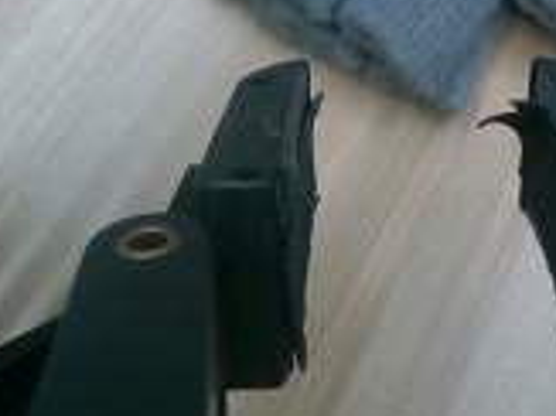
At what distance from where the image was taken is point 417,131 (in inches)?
6.36

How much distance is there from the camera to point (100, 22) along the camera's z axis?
16.6cm

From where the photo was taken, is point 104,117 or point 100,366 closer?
point 100,366

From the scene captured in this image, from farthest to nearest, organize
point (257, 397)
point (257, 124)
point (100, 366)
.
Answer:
point (257, 397)
point (257, 124)
point (100, 366)

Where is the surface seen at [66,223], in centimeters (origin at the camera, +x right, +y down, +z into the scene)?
(-4.1, 0.3, 15.3)

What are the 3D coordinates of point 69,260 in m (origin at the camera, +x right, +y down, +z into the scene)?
(-0.040, 0.010, 0.150)

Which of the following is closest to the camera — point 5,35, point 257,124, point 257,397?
point 257,124

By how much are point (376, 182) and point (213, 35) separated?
0.050 metres

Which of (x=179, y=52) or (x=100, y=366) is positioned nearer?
(x=100, y=366)

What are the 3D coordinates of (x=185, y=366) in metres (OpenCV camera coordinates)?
(-0.007, 0.012, 0.061)

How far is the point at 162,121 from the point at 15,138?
29 millimetres

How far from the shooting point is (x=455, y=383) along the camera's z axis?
0.476 feet

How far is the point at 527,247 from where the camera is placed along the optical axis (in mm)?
154

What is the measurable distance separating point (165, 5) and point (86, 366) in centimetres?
12.2

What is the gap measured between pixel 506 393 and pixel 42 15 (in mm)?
126

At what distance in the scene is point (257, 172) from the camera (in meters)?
0.081

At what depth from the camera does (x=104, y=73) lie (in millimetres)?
163

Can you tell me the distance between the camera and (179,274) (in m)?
0.072

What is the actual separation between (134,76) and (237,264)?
0.302 feet

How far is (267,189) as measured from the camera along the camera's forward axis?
0.078 metres

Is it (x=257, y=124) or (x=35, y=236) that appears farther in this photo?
(x=35, y=236)

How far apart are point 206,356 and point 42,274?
96mm

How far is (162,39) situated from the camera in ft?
0.543
